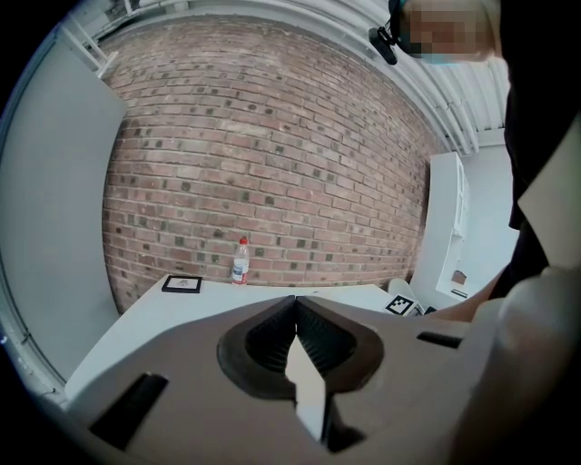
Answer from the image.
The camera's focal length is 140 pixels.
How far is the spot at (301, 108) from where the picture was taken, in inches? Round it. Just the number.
22
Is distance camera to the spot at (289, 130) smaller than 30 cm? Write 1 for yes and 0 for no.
0
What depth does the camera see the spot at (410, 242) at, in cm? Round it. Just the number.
98
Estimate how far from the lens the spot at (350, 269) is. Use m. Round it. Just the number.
0.79
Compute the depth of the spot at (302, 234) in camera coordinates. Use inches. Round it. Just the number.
26
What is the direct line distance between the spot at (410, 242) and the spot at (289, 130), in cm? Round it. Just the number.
126
